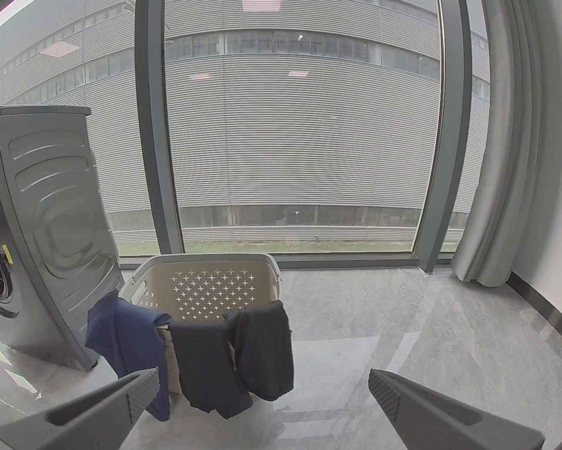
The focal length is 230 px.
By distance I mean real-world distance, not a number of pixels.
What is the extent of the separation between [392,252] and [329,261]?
18.11 inches

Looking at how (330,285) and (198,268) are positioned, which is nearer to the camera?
(198,268)

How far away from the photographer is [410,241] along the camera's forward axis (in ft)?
4.48

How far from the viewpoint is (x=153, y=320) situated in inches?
14.23

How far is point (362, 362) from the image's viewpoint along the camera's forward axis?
0.67m

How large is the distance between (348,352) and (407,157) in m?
1.05

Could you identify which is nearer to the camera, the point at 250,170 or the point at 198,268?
the point at 198,268

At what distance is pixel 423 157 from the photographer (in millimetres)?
1179

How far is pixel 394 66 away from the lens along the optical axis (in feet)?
3.27

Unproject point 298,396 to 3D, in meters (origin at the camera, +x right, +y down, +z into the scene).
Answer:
(0.064, 0.496, 0.547)

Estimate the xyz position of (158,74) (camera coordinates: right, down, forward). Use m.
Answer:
(-0.532, -0.708, 0.853)

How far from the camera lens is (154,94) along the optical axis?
0.84m

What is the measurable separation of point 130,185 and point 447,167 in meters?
1.69

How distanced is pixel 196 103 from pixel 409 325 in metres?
1.38

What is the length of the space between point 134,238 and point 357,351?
128.8 cm

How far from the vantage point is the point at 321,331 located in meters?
0.81

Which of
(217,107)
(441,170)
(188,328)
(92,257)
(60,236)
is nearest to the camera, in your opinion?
(188,328)

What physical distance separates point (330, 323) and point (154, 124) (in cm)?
112.1

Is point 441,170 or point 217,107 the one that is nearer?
point 217,107

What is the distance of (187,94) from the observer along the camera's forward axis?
3.163ft

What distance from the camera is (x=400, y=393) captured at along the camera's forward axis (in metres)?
0.07

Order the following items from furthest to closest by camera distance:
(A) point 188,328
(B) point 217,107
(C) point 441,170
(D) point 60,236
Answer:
(C) point 441,170 > (B) point 217,107 > (D) point 60,236 > (A) point 188,328

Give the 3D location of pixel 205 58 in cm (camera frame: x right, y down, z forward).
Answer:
(-33.0, -79.7, 91.2)
